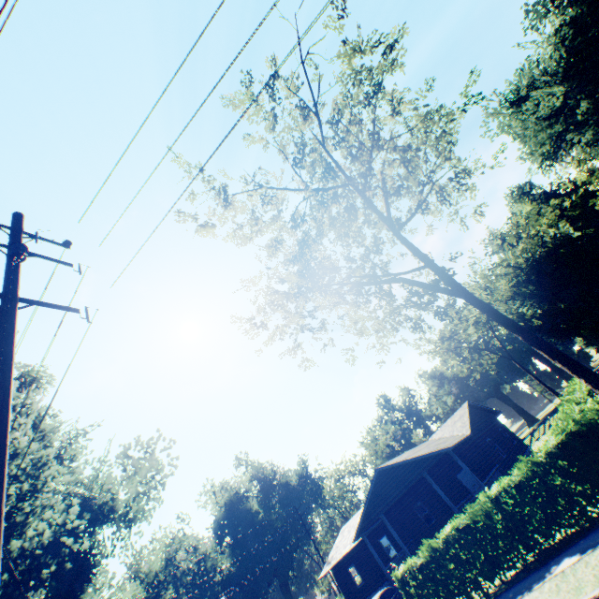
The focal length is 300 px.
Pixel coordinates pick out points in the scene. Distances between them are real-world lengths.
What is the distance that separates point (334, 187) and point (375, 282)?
677cm

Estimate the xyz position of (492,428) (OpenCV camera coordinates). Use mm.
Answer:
(17807, 11857, 27594)

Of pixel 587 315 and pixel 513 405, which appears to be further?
pixel 513 405

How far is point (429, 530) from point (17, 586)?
26180mm

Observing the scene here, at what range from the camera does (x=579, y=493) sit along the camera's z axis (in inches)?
379

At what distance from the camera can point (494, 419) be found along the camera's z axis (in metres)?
29.9

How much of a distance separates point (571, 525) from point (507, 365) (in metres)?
77.7

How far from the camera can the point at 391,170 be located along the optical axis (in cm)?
1997

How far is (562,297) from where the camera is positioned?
3772 centimetres

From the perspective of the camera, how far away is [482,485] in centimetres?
1831

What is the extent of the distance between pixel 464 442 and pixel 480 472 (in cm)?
215

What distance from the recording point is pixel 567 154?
128ft

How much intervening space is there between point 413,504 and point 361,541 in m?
6.93

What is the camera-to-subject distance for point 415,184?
65.0 ft

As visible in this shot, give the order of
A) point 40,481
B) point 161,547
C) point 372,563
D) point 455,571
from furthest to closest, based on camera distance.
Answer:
point 161,547, point 372,563, point 40,481, point 455,571

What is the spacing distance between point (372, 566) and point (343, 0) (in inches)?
1592

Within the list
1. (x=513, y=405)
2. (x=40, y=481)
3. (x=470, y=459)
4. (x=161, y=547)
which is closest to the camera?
(x=40, y=481)

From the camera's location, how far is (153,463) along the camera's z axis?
19.2 m

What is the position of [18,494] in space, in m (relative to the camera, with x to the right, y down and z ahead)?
(-11.06, 7.67, 11.77)

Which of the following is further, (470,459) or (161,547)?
(161,547)

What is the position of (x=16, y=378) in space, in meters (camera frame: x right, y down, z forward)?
(-20.40, 5.70, 21.58)

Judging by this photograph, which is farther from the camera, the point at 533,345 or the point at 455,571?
the point at 533,345

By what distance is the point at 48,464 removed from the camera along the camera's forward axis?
41.5 ft
